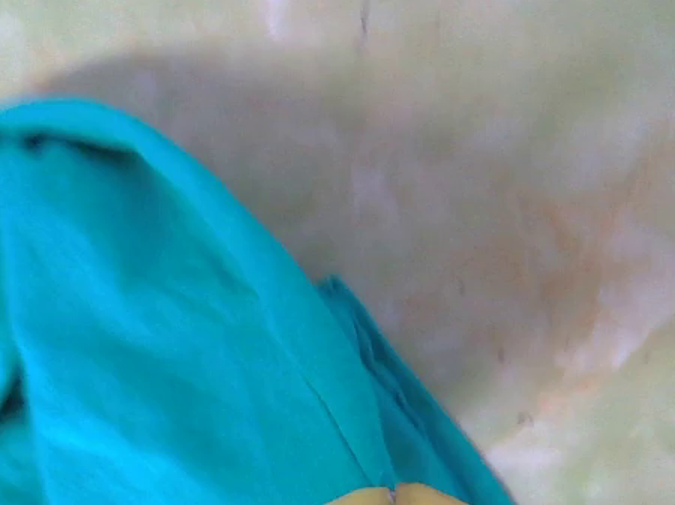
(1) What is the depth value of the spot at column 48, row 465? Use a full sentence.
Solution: The spot at column 48, row 465 appears at a camera distance of 170 millimetres.
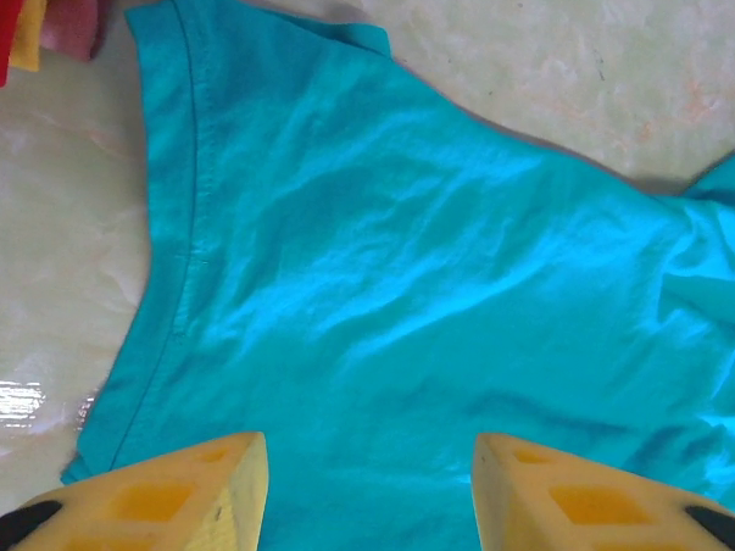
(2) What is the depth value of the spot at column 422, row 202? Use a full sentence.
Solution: The spot at column 422, row 202 appears at a camera distance of 224 millimetres.
